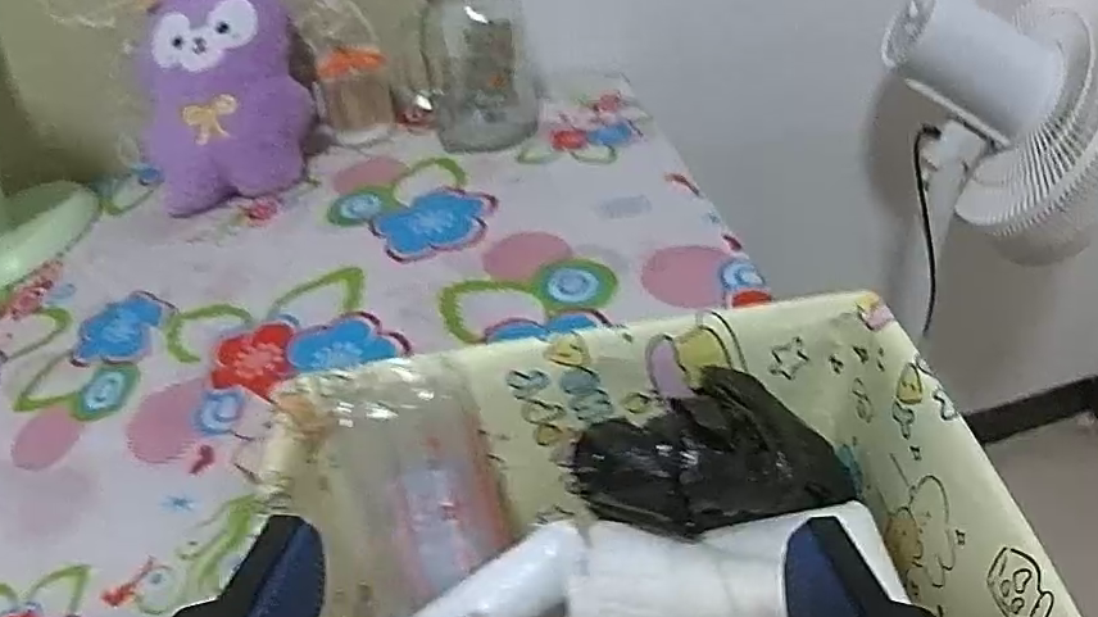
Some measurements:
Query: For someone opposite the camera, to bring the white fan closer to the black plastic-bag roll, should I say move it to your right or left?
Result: Right.
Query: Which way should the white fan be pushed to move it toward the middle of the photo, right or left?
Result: Left.
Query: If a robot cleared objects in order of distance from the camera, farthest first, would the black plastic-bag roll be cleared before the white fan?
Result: No.
